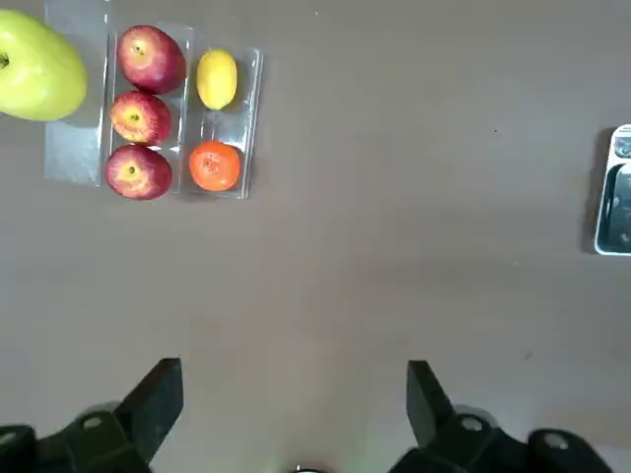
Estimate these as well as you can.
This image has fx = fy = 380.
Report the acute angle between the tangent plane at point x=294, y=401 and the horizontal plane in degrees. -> 0
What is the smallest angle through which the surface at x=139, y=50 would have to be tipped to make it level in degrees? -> 6
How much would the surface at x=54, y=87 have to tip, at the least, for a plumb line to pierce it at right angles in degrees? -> 76
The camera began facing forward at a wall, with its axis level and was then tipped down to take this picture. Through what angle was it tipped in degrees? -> 80
